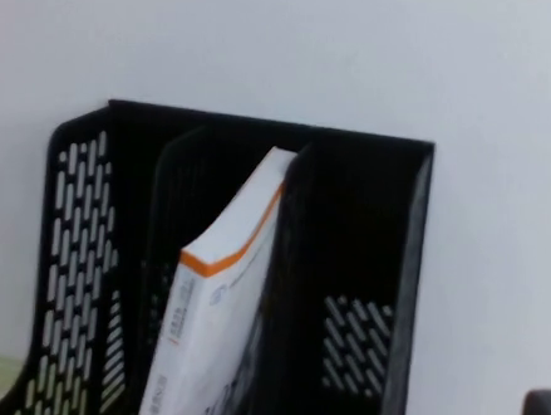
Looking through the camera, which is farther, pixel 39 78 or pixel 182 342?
pixel 39 78

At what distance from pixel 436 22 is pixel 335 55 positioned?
0.235 ft

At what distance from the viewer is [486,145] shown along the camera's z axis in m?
0.525

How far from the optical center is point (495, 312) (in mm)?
562

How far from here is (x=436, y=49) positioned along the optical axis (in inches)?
20.30

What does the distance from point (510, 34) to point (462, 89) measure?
45 millimetres

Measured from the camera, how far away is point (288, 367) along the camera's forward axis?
0.515 meters

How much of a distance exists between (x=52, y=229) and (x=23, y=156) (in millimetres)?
147

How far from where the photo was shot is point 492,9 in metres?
0.497

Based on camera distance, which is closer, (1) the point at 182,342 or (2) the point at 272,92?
(1) the point at 182,342

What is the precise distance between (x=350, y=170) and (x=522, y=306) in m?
0.160

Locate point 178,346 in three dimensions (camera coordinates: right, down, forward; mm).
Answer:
(-51, 74, 401)

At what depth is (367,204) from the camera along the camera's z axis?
0.544 meters

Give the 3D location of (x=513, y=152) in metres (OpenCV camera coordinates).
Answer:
(0.162, -0.037, 0.520)

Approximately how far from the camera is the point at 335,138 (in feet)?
1.764

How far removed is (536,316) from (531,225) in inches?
2.77

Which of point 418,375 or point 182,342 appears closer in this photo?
point 182,342

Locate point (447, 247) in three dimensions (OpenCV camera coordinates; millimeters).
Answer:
(126, 29, 556)

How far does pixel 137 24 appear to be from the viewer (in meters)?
0.579

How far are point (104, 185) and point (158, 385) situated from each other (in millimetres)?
222

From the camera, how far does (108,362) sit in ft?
2.009
